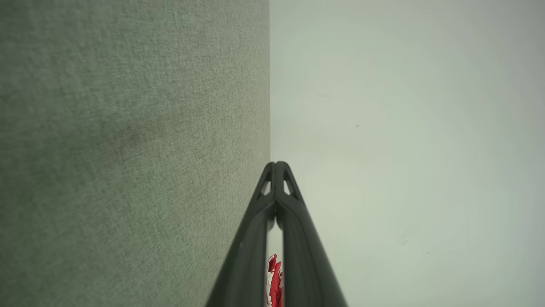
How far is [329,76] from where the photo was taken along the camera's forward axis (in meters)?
0.395

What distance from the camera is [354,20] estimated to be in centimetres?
37.4

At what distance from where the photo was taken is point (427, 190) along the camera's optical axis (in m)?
0.399

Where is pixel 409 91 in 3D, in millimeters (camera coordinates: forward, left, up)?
(358, -245, 100)

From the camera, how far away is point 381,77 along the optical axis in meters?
0.364

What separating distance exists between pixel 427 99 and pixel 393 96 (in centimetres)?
5.7

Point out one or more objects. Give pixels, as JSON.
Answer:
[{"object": "red garment", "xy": [274, 276]}]

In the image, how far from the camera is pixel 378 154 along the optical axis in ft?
1.282

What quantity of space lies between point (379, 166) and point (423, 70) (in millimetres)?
184

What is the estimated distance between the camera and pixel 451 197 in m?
0.399

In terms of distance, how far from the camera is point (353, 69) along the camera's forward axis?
0.382 metres

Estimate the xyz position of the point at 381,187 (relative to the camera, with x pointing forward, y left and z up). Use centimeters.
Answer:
(40.9, -22.1, -7.9)

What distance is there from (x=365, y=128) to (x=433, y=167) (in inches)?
5.76

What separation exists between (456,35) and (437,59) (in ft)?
0.149

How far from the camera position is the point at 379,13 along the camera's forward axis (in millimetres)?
359
